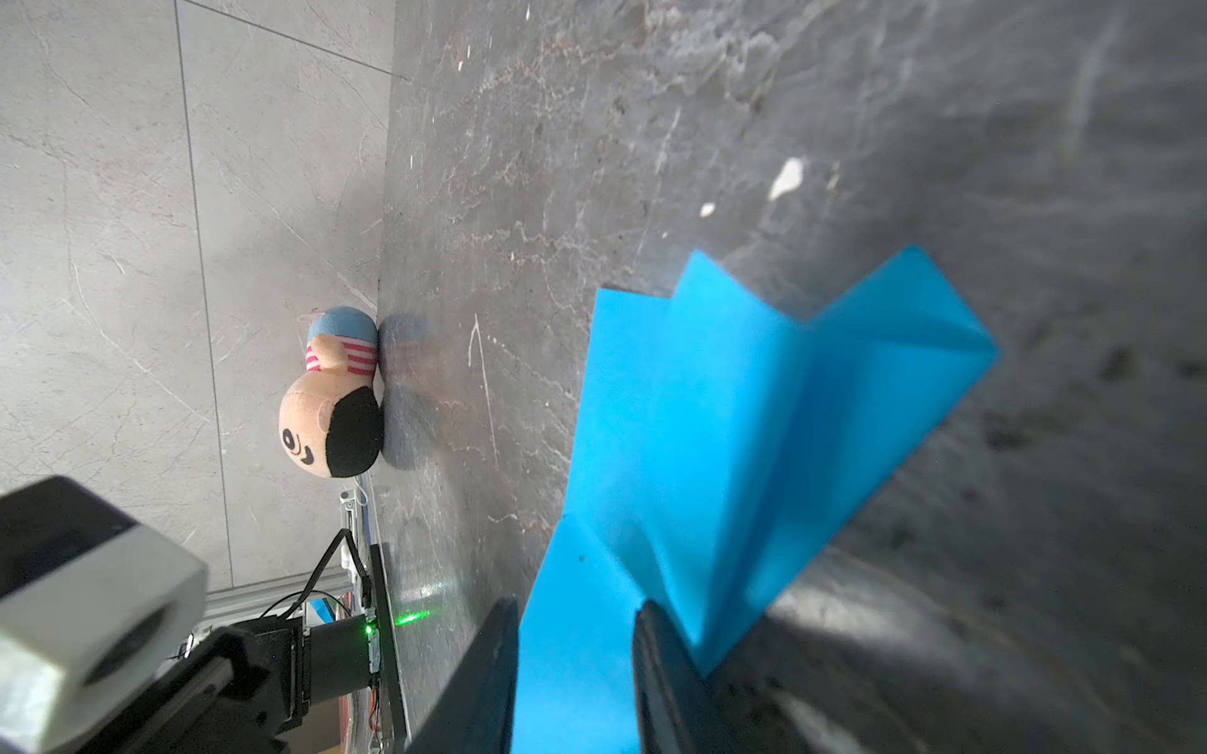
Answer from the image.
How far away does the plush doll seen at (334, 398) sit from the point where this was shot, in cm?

42.6 cm

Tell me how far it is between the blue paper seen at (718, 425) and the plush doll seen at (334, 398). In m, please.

0.441 m

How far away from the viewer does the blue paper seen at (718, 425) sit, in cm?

7.9 cm

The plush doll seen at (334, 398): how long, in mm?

168 mm

